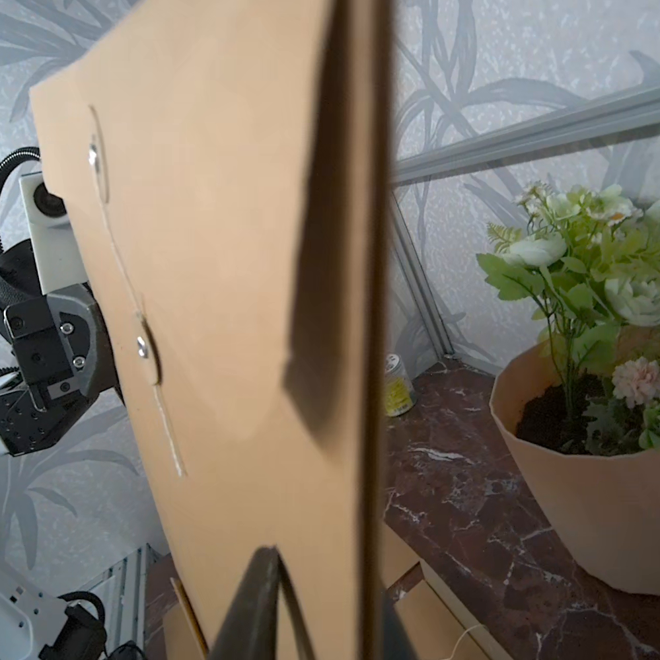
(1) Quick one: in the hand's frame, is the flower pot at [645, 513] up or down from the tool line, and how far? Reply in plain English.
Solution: It's 21.4 centimeters down in the gripper's frame.
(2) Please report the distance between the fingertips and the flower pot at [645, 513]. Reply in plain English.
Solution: Something like 40.1 centimeters.
